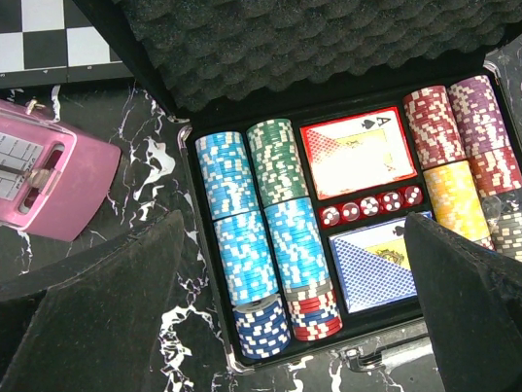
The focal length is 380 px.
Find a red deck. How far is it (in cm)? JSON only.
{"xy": [359, 149], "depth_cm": 33.7}
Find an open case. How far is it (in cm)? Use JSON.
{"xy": [314, 17], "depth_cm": 23.2}
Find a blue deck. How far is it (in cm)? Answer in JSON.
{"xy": [373, 266], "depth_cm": 31.8}
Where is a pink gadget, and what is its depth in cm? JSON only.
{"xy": [43, 179], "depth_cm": 27.2}
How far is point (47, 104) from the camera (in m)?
0.35
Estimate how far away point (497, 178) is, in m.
0.33
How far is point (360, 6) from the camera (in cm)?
23.4
